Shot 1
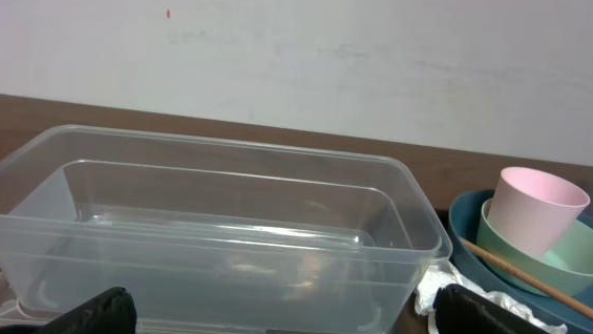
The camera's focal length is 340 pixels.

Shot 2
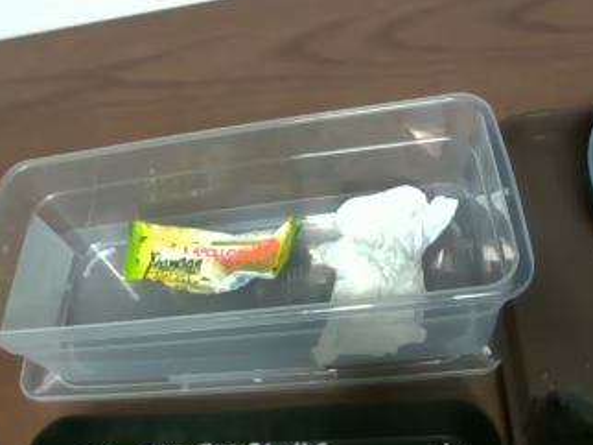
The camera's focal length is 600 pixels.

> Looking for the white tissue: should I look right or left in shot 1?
right
